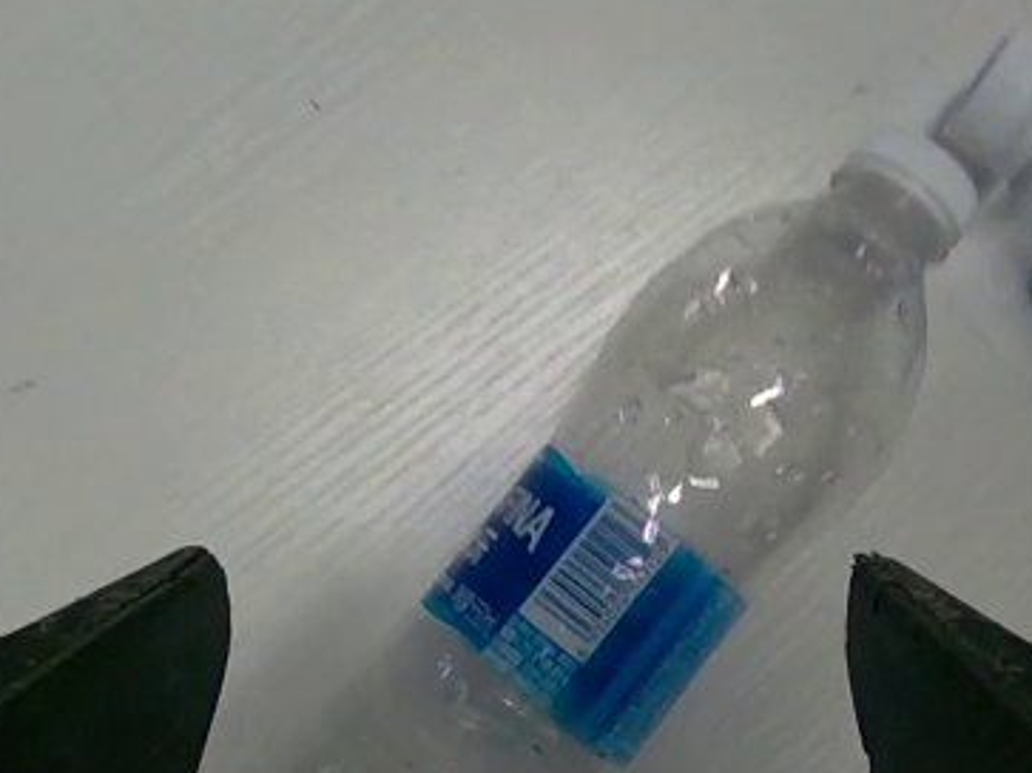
If the photo is trimmed a little at a time from the bottom, which of the blue-labelled bottle seen at (743, 404) or the blue label seen at (572, 589) gets cut off first? Return JSON. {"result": "the blue label"}
Between the blue label seen at (572, 589) and the blue-labelled bottle seen at (743, 404), which has the smaller pixel column number, counting from the image's left edge: the blue label seen at (572, 589) or the blue-labelled bottle seen at (743, 404)? Return JSON. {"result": "the blue label"}
If the blue label seen at (572, 589) were pushed sideways until it fit snugly against the blue-labelled bottle seen at (743, 404), which way would it travel in the photo, left or right? Return JSON. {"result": "right"}
Rotate this image 180 degrees: would the blue label seen at (572, 589) then appear higher than the blue-labelled bottle seen at (743, 404)? Return JSON. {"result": "yes"}
